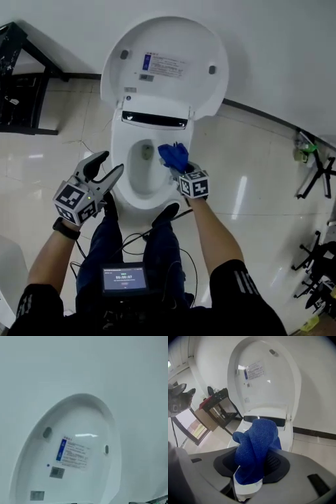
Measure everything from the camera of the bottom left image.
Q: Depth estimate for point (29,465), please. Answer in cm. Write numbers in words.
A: thirty-two centimetres
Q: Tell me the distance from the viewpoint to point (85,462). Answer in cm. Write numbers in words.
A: forty-two centimetres
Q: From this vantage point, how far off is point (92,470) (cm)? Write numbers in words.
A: forty-three centimetres
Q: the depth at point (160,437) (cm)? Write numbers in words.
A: ninety-four centimetres
